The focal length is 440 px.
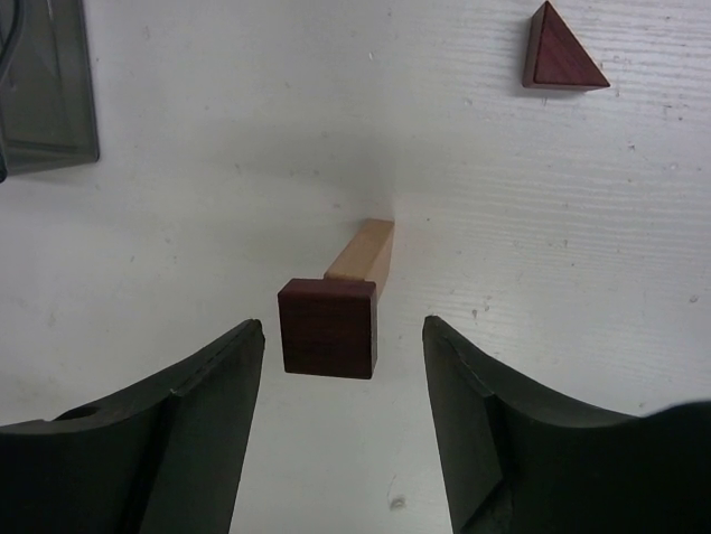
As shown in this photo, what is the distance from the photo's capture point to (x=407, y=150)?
0.714 feet

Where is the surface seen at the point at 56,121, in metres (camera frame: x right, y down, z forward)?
(-0.150, -0.073, 0.221)

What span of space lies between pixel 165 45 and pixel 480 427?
0.236 meters

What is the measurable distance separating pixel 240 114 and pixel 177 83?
0.037 m

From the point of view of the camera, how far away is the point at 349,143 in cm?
22.2

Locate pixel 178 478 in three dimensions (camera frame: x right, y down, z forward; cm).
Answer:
(-3.2, 3.8, 7.9)

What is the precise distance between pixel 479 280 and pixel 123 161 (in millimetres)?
207

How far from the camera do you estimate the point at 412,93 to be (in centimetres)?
20.9

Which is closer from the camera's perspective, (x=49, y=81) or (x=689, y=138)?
(x=689, y=138)

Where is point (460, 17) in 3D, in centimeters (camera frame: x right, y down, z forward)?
(4.7, -11.1, 19.5)

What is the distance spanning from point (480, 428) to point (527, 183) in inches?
6.46

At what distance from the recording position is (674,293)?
0.704 feet

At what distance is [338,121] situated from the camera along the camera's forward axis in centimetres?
21.9

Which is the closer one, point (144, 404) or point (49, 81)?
point (144, 404)

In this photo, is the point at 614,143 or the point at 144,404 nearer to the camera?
the point at 144,404

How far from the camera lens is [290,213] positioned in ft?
0.786

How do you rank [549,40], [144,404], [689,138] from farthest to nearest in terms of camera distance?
[689,138], [549,40], [144,404]

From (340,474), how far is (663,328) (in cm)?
20.9

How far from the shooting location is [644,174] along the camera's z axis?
0.201 meters

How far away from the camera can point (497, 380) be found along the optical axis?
0.089 m

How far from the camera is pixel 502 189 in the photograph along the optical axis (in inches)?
8.46

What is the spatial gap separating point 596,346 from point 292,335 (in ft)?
0.567

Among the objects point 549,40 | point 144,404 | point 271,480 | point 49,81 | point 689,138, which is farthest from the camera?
point 271,480
